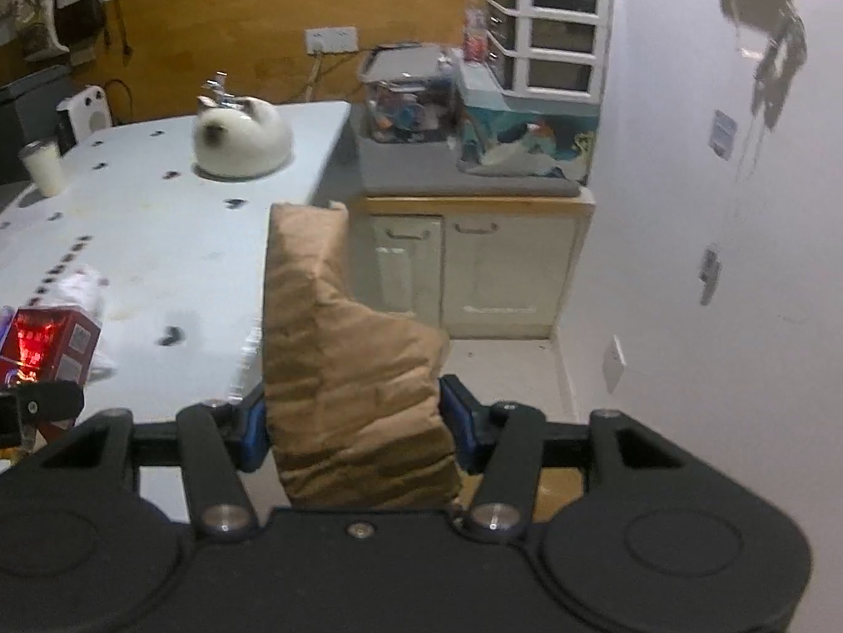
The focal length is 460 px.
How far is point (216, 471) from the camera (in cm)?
6.7
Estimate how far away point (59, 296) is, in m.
0.426
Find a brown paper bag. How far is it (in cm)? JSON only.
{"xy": [356, 427], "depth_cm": 10.7}
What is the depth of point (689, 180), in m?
0.562
